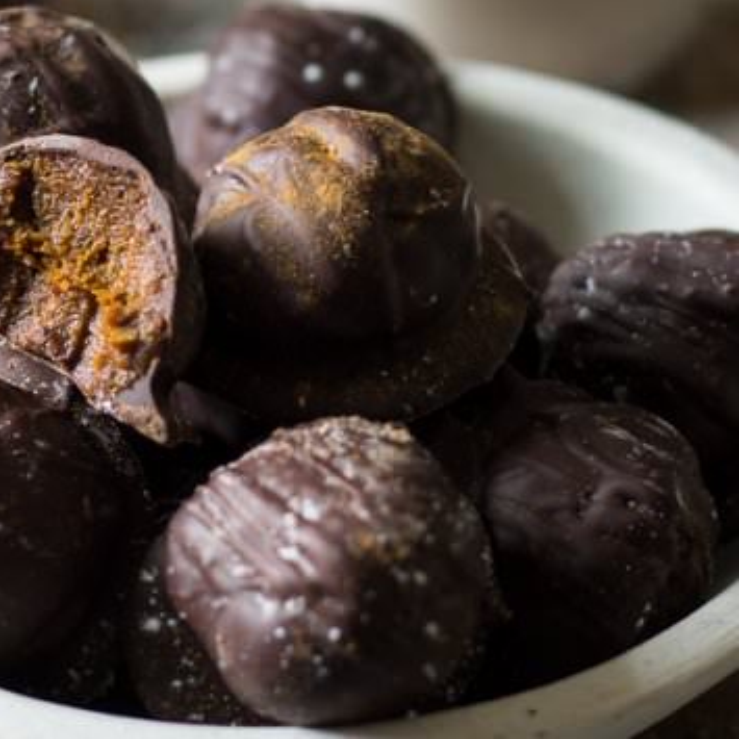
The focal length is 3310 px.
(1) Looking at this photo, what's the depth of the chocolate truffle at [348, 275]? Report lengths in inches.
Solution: About 11.9 inches.
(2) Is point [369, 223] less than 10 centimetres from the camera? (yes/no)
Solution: No.
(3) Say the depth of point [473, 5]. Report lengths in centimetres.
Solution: About 46.5 centimetres.
